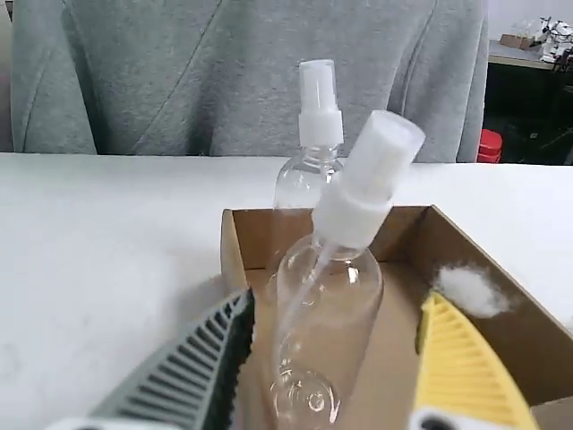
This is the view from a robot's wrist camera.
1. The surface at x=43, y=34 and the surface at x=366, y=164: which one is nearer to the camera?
the surface at x=366, y=164
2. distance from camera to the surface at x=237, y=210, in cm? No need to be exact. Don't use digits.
twenty-five centimetres
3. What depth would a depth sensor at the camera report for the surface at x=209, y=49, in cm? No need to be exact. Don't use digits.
thirty-seven centimetres
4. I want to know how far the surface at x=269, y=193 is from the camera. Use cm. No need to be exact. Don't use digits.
thirty-eight centimetres
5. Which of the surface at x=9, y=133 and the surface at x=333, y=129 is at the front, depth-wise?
the surface at x=333, y=129
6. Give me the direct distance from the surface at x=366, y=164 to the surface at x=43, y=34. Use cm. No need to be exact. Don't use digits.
thirty-five centimetres
